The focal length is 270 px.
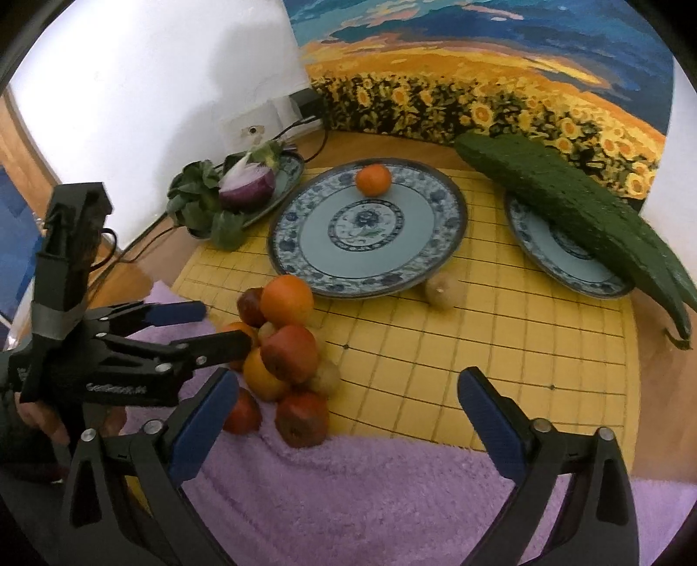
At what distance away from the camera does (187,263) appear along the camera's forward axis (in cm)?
29.1

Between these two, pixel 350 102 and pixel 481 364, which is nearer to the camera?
pixel 481 364

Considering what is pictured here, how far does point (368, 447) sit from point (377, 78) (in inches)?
15.68

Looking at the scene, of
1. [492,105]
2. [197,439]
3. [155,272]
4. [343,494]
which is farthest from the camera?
[155,272]

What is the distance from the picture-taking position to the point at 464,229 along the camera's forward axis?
0.186 m

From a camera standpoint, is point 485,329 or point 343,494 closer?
point 343,494

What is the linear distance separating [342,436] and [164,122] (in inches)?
19.54

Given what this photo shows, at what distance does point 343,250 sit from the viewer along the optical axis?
22.3 centimetres

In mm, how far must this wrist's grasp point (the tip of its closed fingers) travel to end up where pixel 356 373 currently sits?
43

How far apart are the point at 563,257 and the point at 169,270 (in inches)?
17.23

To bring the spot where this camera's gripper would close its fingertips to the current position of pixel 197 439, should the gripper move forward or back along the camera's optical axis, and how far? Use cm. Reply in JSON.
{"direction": "back", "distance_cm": 6.2}

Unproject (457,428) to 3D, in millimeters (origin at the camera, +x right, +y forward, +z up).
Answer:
(63, 133, -80)

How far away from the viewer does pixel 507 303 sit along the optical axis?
0.544ft

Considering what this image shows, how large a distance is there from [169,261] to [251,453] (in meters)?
0.298

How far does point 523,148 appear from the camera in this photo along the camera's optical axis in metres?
0.179

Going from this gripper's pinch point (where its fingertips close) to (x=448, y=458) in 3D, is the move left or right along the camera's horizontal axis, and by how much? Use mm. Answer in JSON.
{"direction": "right", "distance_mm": 52}

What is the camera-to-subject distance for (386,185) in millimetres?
239

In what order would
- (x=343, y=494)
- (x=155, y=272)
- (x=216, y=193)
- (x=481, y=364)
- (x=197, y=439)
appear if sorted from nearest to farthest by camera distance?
(x=197, y=439)
(x=343, y=494)
(x=481, y=364)
(x=216, y=193)
(x=155, y=272)

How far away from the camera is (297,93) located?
33.8cm

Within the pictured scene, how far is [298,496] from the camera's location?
0.119 m

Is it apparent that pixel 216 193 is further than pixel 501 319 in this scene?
Yes

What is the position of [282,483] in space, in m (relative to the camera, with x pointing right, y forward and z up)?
(-0.040, 0.125, -0.114)

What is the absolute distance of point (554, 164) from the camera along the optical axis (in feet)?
0.526

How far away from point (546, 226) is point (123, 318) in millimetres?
356

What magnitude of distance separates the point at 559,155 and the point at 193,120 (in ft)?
1.715

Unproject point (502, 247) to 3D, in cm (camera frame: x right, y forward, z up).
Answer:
(12.5, 19.2, 3.6)

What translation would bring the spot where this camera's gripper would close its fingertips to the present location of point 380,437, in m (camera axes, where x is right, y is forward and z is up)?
(0.017, 0.011, -0.049)
